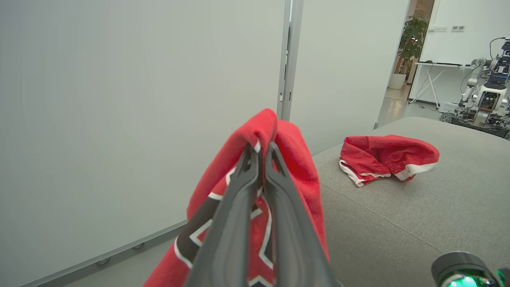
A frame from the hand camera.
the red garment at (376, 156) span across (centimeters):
9.9
